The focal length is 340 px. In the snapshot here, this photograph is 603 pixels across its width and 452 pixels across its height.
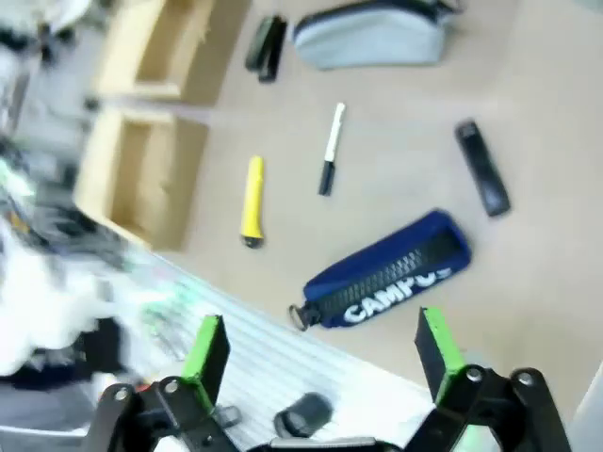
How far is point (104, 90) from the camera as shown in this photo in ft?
2.238

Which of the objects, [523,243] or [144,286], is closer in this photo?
[523,243]

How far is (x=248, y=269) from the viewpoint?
1.862 feet

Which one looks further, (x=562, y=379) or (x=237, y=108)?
(x=237, y=108)

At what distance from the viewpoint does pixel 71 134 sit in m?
2.349

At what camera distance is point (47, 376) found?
2068 mm

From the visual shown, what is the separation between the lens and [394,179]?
44.0cm

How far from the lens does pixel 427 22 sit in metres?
0.340

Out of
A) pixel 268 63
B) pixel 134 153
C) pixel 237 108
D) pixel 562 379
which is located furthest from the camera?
pixel 134 153

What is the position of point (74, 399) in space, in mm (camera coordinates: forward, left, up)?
(2984, 2590, -1903)

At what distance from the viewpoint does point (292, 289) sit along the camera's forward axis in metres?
0.523

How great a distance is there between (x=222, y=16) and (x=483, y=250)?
584mm

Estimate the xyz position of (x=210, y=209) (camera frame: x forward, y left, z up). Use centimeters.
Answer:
(61.4, 16.7, 4.3)

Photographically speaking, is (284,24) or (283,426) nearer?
(284,24)

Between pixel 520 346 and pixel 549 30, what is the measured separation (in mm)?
421

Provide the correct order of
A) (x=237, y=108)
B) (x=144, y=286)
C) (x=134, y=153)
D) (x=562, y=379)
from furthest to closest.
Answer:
(x=144, y=286) > (x=134, y=153) > (x=237, y=108) > (x=562, y=379)

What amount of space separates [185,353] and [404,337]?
0.664m

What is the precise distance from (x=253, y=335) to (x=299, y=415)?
0.220m

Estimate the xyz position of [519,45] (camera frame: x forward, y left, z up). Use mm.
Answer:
(344, -291, 251)

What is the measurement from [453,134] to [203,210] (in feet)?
1.476

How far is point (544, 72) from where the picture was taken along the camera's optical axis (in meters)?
0.329

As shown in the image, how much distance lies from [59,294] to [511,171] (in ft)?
2.858

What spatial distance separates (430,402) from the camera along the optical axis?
1.710ft
